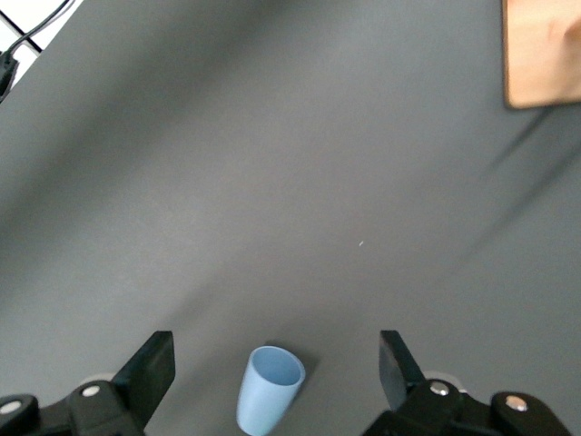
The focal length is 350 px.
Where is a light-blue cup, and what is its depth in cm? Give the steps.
Position in the image: (275, 372)
Endpoints: (241, 383), (291, 400)
Span in pixels = √((291 − 241)² + (400 − 383)²) = 53 px
Physical span ≈ 7.1 cm
Distance from the camera = focal length × physical span / span in pixels = 350 × 7.1 / 53 = 46.9 cm
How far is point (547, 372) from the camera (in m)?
0.51
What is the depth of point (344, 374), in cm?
53.0
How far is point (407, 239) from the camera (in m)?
0.49
